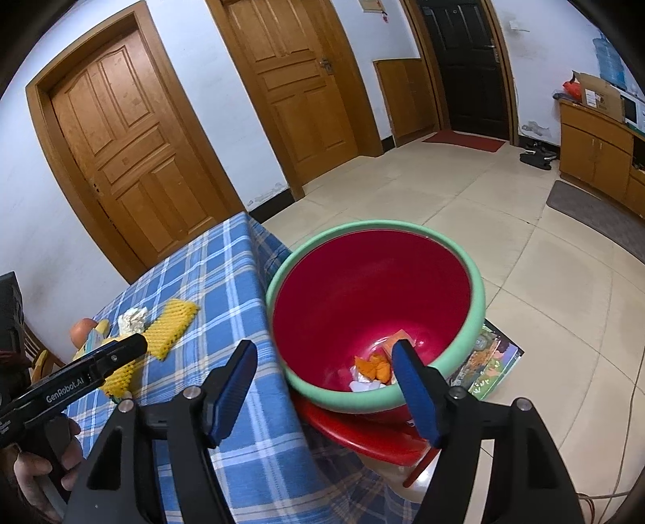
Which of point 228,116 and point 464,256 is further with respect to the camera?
point 228,116

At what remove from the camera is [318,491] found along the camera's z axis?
0.12m

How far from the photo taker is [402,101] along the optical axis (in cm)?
183.9

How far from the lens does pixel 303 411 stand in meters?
0.22

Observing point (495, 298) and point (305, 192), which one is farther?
point (305, 192)

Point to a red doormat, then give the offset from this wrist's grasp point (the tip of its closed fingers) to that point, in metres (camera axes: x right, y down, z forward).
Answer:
(463, 141), offset (1.355, -1.377, 1.698)

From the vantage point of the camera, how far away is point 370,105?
173.0 cm

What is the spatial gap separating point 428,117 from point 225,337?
9.398 ft

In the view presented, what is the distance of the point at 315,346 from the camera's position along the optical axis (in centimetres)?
38.5

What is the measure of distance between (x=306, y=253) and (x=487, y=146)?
2.30 metres

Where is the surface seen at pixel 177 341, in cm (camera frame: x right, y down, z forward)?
(-17.6, 7.5, 25.8)

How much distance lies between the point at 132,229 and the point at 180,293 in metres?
1.63

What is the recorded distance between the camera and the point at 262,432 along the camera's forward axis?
0.509 feet

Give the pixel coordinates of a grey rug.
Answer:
(596, 217)

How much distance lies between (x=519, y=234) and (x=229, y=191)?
1.70 m

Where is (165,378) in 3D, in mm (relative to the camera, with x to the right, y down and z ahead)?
(-179, 111, 222)

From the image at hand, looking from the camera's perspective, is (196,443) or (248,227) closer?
(196,443)

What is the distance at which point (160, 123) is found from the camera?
114.7 cm

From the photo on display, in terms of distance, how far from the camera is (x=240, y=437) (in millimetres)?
156
